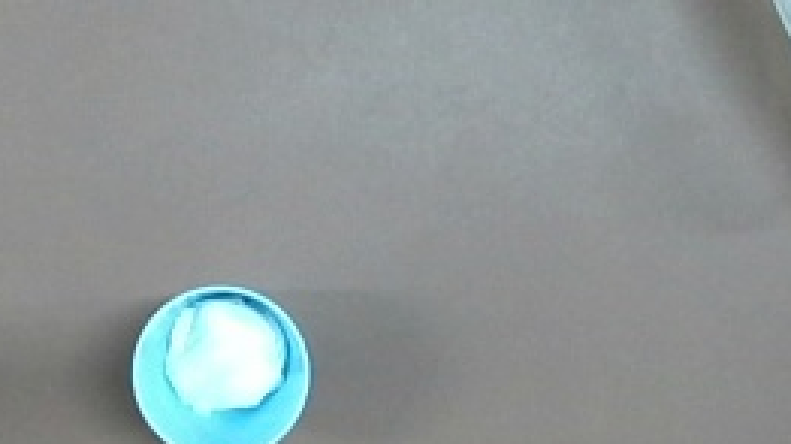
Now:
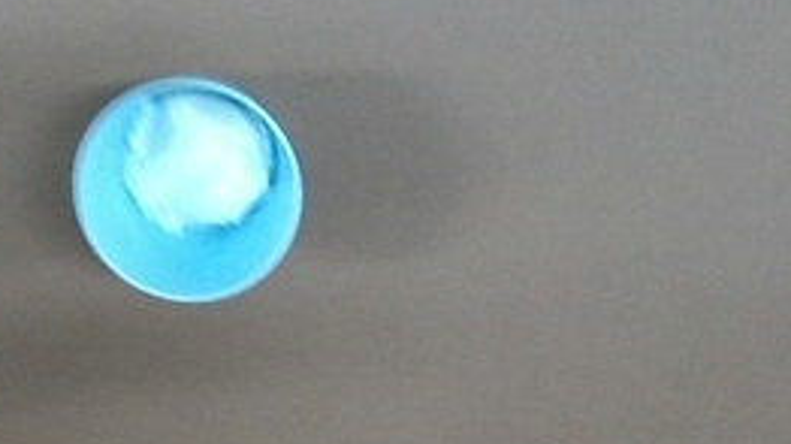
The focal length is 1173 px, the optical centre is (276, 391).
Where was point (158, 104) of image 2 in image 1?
[195, 308]
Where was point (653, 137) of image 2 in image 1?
[592, 342]
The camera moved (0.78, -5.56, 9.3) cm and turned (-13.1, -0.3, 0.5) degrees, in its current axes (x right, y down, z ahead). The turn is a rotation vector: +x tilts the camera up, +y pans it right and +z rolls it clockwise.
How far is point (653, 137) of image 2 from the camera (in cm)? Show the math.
In image 1: (592, 342)
Lens distortion: small
Corrected for the turn = (592, 342) rotated by (13.1, 0.3, -0.5) degrees = (609, 63)
Disparity in y = 63 - 137 = -74 px
Pixels from centre = 63 - 391 = -328 px
Depth = (focal length * move down - pixels from centre * move ahead) / disparity = (1173 * (-5.56) - (-328) * 9.3) / (-74) = (-6521.88 - (-3050.4)) / (-74) = -3471.48 / (-74) = 46.9 cm
